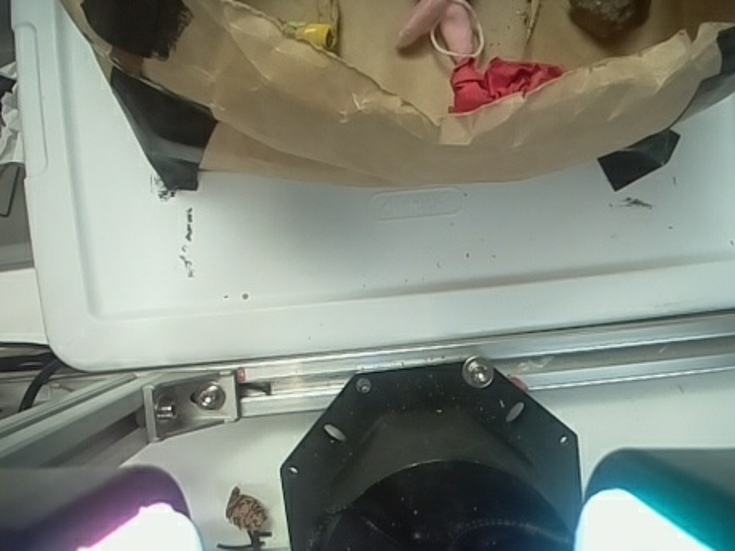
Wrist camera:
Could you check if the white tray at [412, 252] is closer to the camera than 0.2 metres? no
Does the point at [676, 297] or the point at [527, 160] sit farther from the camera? the point at [676, 297]
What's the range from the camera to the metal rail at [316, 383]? 0.272 metres
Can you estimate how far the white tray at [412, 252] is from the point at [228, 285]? 0.095 metres
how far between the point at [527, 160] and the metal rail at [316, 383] 0.161 metres
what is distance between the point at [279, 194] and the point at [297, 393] 0.102 metres
